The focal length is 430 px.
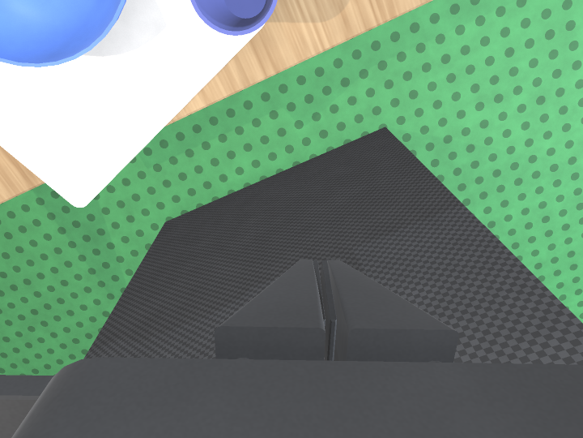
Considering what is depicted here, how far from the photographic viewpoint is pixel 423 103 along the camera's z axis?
1.235 meters

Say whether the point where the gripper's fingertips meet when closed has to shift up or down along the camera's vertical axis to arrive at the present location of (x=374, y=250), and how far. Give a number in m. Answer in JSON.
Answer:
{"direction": "down", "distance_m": 0.032}

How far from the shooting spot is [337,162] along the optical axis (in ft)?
3.827

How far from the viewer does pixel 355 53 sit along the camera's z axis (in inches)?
46.33

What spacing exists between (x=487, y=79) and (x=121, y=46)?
1.087 meters

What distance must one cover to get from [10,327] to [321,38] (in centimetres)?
160.5

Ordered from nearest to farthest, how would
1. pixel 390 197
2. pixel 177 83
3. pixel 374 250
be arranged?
pixel 177 83 → pixel 374 250 → pixel 390 197

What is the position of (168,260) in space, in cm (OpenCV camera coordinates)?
(-30.2, 10.3, 106.4)

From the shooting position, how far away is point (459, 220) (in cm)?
68.1

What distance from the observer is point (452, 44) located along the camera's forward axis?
1172 millimetres

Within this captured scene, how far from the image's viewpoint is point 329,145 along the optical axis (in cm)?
128.1

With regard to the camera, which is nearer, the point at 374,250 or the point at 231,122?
the point at 374,250

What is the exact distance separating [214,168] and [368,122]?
478mm

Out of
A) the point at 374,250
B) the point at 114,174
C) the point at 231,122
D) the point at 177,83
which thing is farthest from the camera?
the point at 231,122

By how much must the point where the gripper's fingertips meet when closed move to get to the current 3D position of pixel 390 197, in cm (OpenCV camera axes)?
(18.8, -6.1, 72.5)

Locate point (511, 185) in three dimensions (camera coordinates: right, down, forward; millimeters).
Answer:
(684, -105, 1343)

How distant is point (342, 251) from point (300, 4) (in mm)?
432

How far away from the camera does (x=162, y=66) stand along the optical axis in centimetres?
43.6

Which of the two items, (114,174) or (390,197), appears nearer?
(114,174)

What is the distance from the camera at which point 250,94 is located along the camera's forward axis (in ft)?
3.992

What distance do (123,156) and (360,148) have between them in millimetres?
818

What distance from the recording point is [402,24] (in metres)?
1.150

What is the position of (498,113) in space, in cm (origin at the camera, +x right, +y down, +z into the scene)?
(60.0, -30.4, 125.2)

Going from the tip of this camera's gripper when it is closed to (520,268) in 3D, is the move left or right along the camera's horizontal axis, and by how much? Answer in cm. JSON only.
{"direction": "right", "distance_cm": 27.5}

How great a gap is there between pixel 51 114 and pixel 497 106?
1176 millimetres

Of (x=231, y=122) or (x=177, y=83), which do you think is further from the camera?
(x=231, y=122)

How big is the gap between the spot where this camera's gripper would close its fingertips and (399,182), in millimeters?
801
